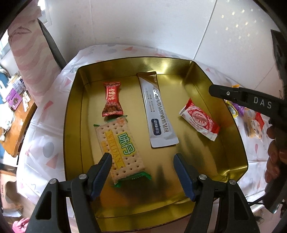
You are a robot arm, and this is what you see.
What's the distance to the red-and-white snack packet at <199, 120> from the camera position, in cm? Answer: 18.8 cm
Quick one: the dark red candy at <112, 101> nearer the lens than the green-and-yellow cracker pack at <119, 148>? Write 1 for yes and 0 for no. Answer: 0
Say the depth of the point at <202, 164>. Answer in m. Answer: 0.167 m
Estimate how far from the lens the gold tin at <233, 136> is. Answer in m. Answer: 0.160 m
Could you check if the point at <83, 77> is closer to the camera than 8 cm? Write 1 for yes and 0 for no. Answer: 0
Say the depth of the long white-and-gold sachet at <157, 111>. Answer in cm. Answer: 19.5 cm
